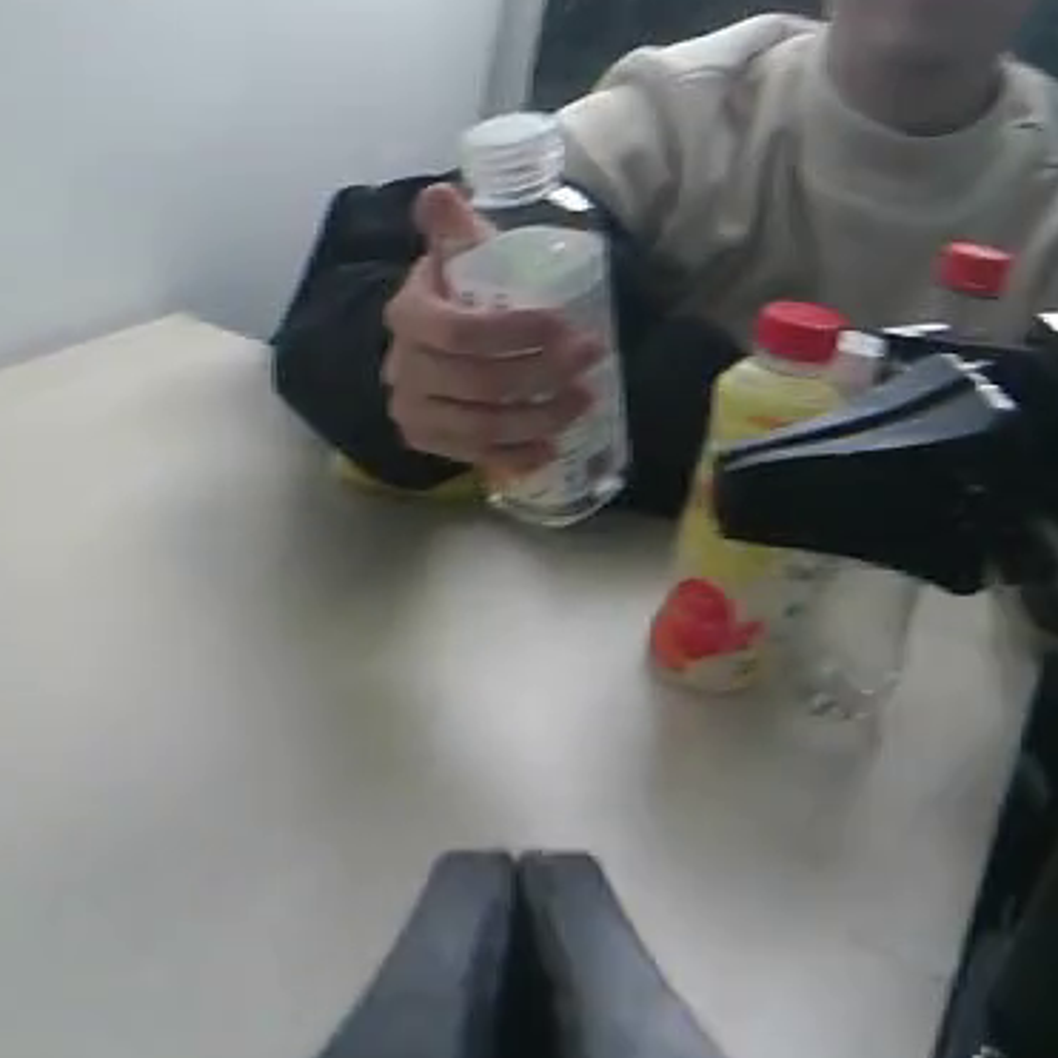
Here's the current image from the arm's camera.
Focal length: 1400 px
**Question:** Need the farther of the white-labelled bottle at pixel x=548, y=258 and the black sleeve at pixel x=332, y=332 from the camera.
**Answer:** The black sleeve.

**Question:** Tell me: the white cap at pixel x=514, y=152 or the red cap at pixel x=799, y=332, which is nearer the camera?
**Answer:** The white cap.

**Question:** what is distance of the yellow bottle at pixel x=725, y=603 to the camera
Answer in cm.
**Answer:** Approx. 68.3 cm.

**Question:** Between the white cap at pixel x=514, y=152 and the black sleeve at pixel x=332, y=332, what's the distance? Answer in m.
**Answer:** Approx. 0.244 m.

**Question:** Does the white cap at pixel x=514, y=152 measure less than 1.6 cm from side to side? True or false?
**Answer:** False.

